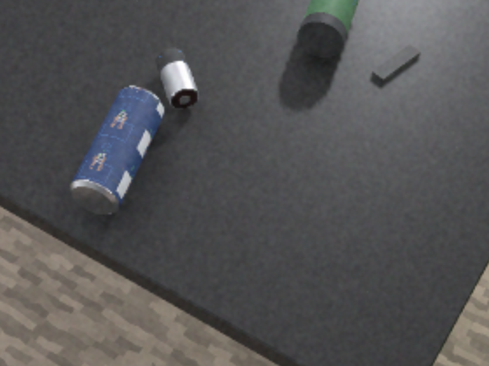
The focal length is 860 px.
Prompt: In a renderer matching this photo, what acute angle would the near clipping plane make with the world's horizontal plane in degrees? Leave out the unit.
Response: 35

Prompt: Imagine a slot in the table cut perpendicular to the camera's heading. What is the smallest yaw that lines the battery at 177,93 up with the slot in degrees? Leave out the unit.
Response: 72

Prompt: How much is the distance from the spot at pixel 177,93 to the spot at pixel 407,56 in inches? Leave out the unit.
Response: 10.5

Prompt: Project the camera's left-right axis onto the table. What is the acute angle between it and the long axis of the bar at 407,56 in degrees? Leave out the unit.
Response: 42

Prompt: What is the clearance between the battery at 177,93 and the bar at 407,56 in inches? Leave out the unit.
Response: 7.7

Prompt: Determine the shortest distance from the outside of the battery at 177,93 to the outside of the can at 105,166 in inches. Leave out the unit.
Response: 0.7

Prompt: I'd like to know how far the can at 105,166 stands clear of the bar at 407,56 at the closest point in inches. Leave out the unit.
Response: 9.4

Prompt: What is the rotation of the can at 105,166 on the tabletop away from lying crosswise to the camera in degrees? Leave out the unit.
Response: 72

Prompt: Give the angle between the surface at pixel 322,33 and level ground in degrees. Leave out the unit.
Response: 89

